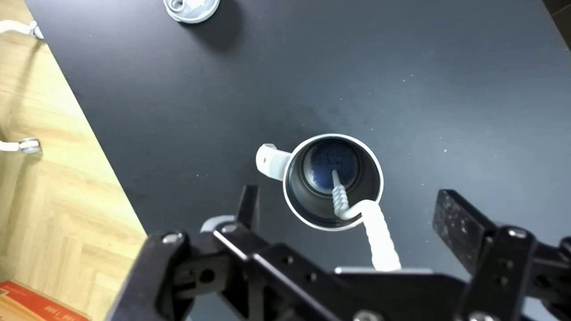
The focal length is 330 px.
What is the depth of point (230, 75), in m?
0.525
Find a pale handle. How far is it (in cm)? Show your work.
Position in the image: (272, 158)
Endpoints: (266, 175), (276, 147)
Span in the image = √((276 - 266)² + (175 - 147)²) = 30 px
Physical span ≈ 2.8 cm
Distance = focal length × physical span / span in the image = 330 × 2.8 / 30 = 30.8 cm
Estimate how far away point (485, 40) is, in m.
0.475
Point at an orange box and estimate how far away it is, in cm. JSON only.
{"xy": [26, 306], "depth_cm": 133.7}
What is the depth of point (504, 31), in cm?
47.1
